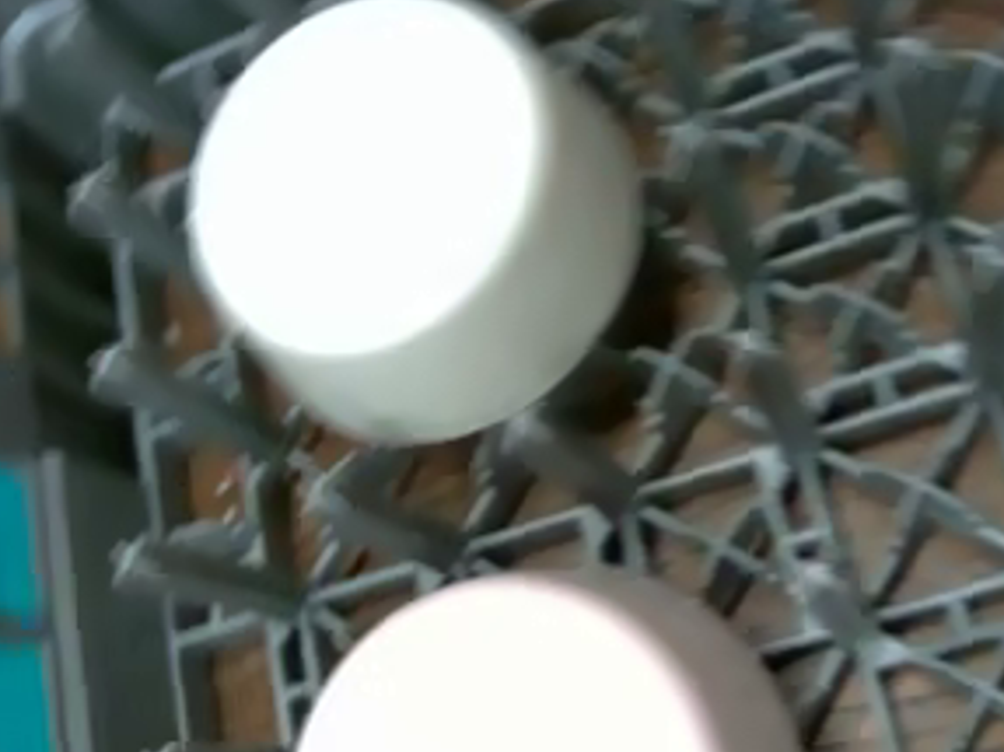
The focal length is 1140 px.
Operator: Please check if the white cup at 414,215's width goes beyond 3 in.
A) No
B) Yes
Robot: B
